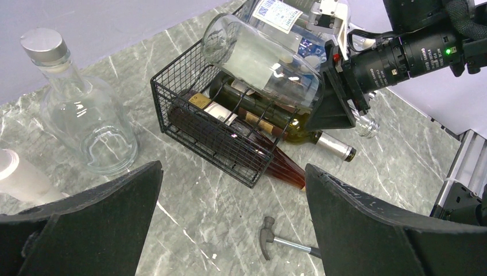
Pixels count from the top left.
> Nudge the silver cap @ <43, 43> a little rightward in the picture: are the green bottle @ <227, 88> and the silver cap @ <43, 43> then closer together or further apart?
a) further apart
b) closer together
b
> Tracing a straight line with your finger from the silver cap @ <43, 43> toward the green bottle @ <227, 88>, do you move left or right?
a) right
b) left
a
